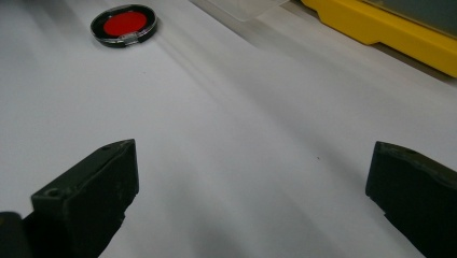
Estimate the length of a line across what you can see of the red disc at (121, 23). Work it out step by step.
Real size: about 4.1 cm
Edge pixels: (103, 29), (146, 17)
Size in pixels = sqrt((146 - 103)^2 + (29 - 17)^2) = 45 px
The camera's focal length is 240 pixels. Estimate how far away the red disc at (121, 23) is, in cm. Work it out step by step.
Depth = focal length * real size / size in pixels = 240 * 4.1 / 45 = 21.9 cm
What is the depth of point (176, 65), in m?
0.20
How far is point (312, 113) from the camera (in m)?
0.17
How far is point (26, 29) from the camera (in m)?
0.23
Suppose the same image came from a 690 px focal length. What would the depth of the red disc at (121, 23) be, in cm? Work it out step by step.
Depth = focal length * real size / size in pixels = 690 * 4.1 / 45 = 62.9 cm
